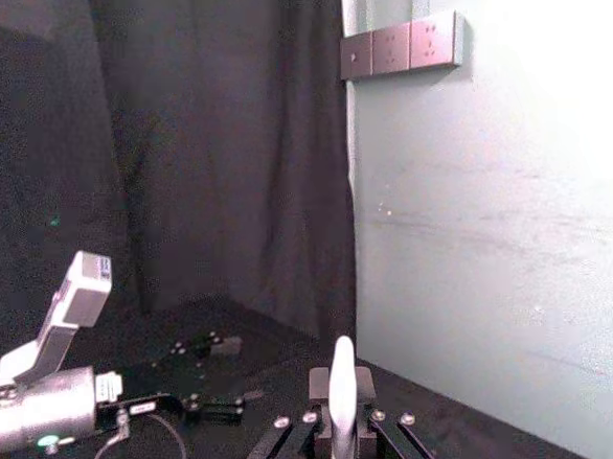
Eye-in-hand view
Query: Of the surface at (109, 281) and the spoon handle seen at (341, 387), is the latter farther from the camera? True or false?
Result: False
